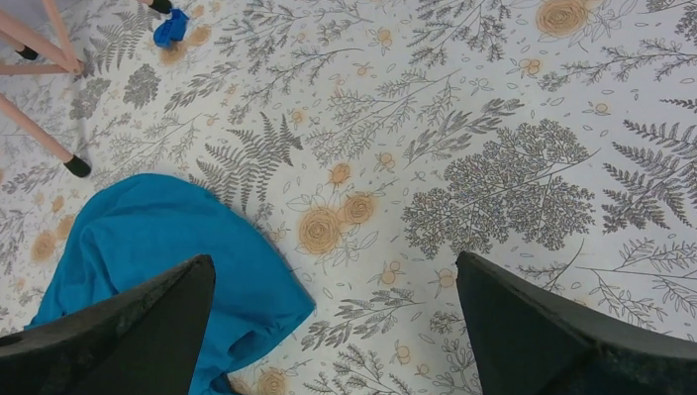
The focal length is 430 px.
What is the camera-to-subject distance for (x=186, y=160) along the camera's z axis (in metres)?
0.47

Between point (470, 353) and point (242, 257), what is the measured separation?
8.14 inches

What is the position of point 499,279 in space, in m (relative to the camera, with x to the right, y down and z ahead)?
(0.040, 0.022, 0.114)

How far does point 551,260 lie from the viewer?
12.64 inches

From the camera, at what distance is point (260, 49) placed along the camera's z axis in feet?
1.57

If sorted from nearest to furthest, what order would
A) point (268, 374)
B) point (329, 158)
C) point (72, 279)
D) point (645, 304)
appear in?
point (645, 304) < point (268, 374) < point (329, 158) < point (72, 279)

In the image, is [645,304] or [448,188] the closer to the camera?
[645,304]

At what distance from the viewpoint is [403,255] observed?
1.177 ft

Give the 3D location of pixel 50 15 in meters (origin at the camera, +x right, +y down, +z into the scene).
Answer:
(-0.379, -0.232, 0.535)

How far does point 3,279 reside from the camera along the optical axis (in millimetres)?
516

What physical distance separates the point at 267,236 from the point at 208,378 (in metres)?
0.14

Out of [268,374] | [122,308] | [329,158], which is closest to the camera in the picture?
[122,308]

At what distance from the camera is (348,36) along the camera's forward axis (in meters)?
0.44

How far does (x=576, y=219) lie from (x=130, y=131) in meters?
0.48

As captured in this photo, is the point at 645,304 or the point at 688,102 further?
the point at 688,102

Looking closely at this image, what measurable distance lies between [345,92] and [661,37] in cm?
26.3

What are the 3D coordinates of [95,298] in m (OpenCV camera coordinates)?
(-0.261, 0.104, 0.428)

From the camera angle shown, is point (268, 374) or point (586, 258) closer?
point (586, 258)

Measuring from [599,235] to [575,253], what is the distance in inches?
0.85

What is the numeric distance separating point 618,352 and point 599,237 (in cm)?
28.8

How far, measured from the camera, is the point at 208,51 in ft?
1.66

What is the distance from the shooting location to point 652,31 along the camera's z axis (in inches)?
13.55

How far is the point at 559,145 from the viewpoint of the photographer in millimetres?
343
